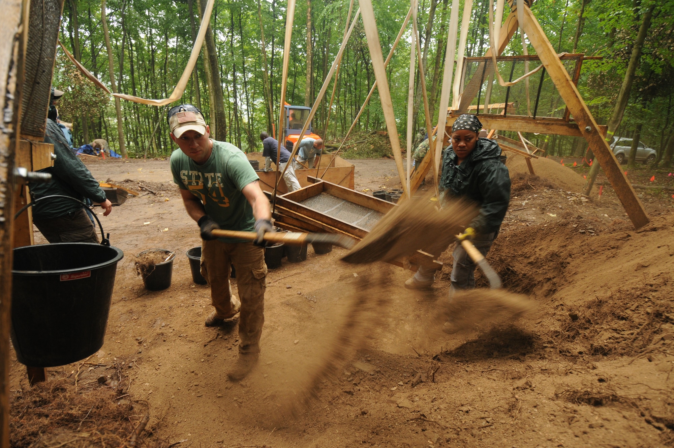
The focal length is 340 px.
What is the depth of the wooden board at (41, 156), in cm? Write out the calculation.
Opposite edges: (35, 141), (35, 171)
Physical span ≈ 18.4 cm
Apparent span = 171 − 141 = 30 px
Depth = focal length × physical span ÷ apparent span = 340 × 18.4 ÷ 30 = 208.5 cm
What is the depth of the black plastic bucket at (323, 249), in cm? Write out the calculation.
Opposite edges: (312, 245), (332, 245)
Physical span ≈ 32.8 cm
Apparent span = 332 − 312 = 20 px
Depth = focal length × physical span ÷ apparent span = 340 × 32.8 ÷ 20 = 557.6 cm
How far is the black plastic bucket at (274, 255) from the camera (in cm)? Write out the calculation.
Opposite edges: (274, 243), (274, 268)
Physical span ≈ 35.7 cm
Apparent span = 268 − 243 = 25 px
Depth = focal length × physical span ÷ apparent span = 340 × 35.7 ÷ 25 = 485.5 cm
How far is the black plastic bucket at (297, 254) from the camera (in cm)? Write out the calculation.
Opposite edges: (286, 253), (307, 253)
Physical span ≈ 31.4 cm
Apparent span = 307 − 286 = 21 px
Depth = focal length × physical span ÷ apparent span = 340 × 31.4 ÷ 21 = 508.4 cm
